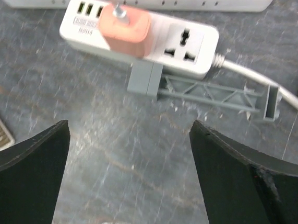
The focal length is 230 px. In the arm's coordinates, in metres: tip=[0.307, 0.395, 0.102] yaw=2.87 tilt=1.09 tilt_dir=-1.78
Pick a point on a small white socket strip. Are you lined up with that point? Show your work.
Small white socket strip: pixel (183, 43)
Going straight down, the gripper lands at: (139, 131)
Gap right in the picture ~ 0.045 m
Gap up in the picture ~ 0.081 m
Picture right, in the arm's axes = (cos(yaw), sin(yaw)) = (cos(2.87), sin(2.87)) = (-0.963, 0.268)
Picture up, in the arm's axes = (-sin(yaw), cos(yaw)) = (-0.268, -0.963)
Move = gap right * picture right + gap up * picture up = 0.045 * (-0.963, 0.268) + 0.081 * (-0.268, -0.963) = (-0.065, -0.066) m
Goal = tip + move = (0.307, 0.395) + (-0.065, -0.066) = (0.242, 0.329) m
Distance to move = sqrt((-0.065)**2 + (-0.066)**2) = 0.093 m
Lined up (within 0.02 m)? 0.093 >= 0.02, so no
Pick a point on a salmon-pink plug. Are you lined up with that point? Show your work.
Salmon-pink plug: pixel (124, 31)
Going straight down, the gripper lands at: (139, 131)
Gap right in the picture ~ -0.006 m
Gap up in the picture ~ 0.075 m
Picture right, in the arm's axes = (cos(yaw), sin(yaw)) = (cos(2.87), sin(2.87)) = (-0.963, 0.268)
Picture up, in the arm's axes = (-sin(yaw), cos(yaw)) = (-0.268, -0.963)
Move = gap right * picture right + gap up * picture up = -0.006 * (-0.963, 0.268) + 0.075 * (-0.268, -0.963) = (-0.014, -0.074) m
Goal = tip + move = (0.307, 0.395) + (-0.014, -0.074) = (0.293, 0.321) m
Distance to move = sqrt((-0.014)**2 + (-0.074)**2) = 0.075 m
Lined up (within 0.02 m)? 0.075 >= 0.02, so no
